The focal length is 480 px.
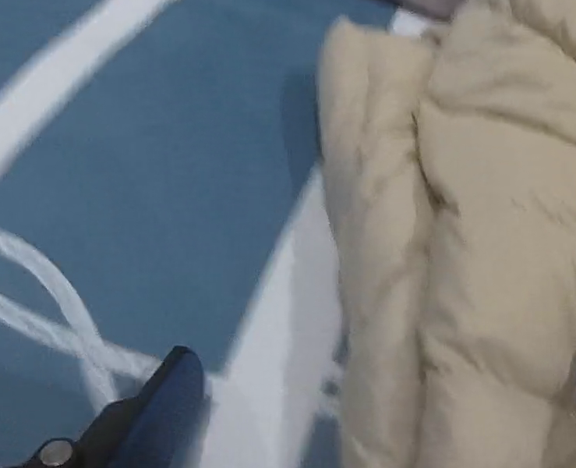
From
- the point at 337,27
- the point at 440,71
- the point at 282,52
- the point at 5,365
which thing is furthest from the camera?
the point at 282,52

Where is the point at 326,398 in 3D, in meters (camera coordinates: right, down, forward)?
(0.010, 0.048, 0.134)

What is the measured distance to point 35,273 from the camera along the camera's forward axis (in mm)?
137

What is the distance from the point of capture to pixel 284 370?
13.7cm

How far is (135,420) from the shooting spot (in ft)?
0.29

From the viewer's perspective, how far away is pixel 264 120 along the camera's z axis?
0.604 feet

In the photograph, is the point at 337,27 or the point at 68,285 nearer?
the point at 68,285

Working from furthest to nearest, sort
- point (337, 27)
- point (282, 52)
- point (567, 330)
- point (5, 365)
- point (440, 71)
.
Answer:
point (282, 52) → point (337, 27) → point (440, 71) → point (5, 365) → point (567, 330)

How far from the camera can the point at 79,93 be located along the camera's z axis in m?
0.17

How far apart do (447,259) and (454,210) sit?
1.4 centimetres

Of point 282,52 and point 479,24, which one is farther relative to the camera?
point 282,52

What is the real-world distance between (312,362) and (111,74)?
0.451 ft

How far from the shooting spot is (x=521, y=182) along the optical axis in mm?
115

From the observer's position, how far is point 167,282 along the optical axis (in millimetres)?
144

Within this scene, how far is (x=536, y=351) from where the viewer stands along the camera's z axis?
94mm

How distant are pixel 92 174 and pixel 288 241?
7.3cm

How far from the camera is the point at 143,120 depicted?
0.17m

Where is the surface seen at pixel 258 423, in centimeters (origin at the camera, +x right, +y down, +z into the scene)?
(-1.0, 5.3, 12.8)

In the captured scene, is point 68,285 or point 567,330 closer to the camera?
point 567,330

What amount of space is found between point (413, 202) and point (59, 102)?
0.14 meters

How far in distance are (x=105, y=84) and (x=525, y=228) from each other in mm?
163

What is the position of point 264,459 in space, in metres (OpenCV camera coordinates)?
(-0.009, 0.062, 0.122)

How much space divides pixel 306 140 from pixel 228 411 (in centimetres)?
10.4
